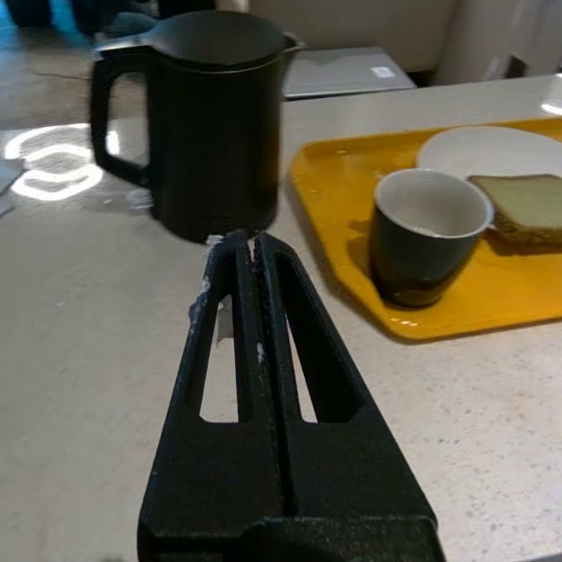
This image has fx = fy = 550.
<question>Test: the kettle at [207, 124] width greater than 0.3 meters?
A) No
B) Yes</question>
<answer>A</answer>
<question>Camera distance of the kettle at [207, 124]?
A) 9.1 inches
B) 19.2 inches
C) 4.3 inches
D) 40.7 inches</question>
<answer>B</answer>
